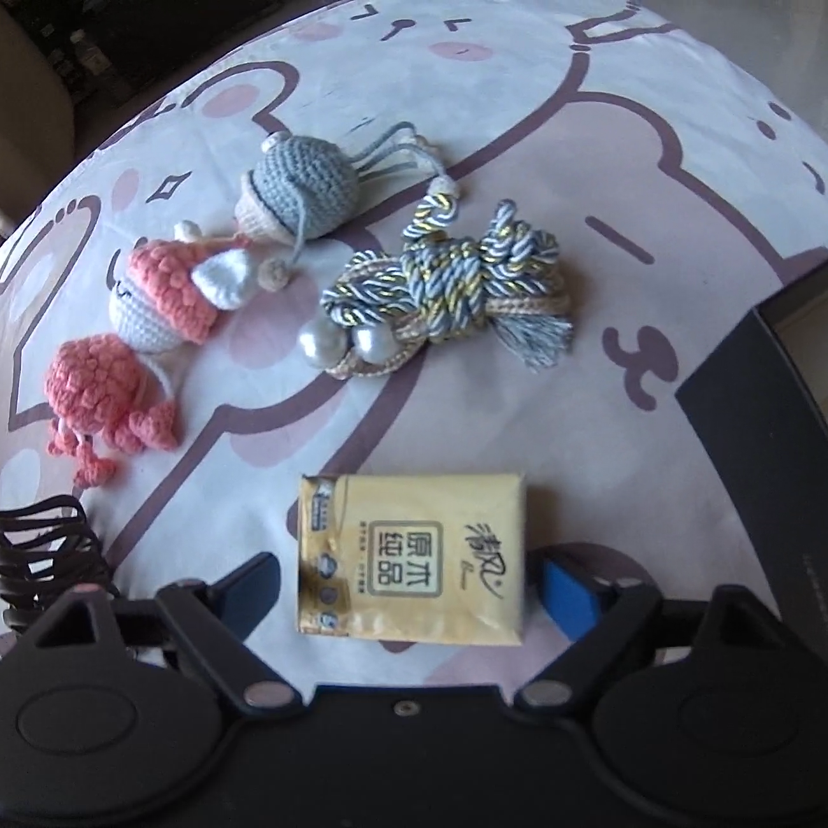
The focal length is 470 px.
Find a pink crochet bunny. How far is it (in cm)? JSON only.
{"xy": [177, 288], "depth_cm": 17.1}
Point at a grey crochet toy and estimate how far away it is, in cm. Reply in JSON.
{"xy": [300, 191], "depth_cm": 16.9}
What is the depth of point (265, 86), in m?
0.264
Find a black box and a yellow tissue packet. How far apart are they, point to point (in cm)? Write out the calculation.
Black box: pixel (800, 406), depth ≈ 8.8 cm
Yellow tissue packet: pixel (400, 558), depth ≈ 13.8 cm
Gap across the image ≈ 10.9 cm
Depth gap = 13.8 − 8.8 = 5.0 cm
Total distance = √(gap across the image² + depth gap²) = √(10.9² + 5.0²) = 12.0 cm
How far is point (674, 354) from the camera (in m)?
0.160
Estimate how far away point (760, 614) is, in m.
0.066
